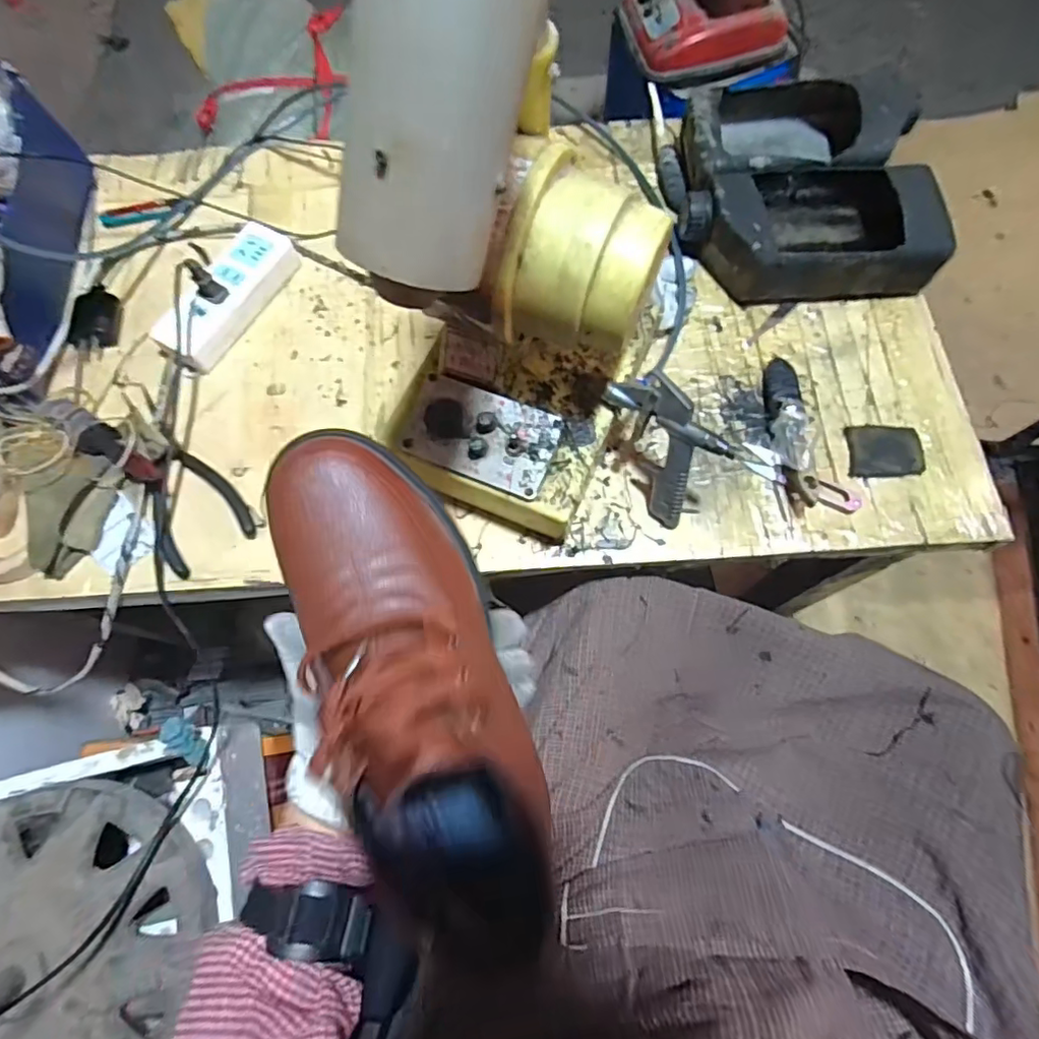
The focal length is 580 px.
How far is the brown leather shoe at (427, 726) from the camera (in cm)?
29.1
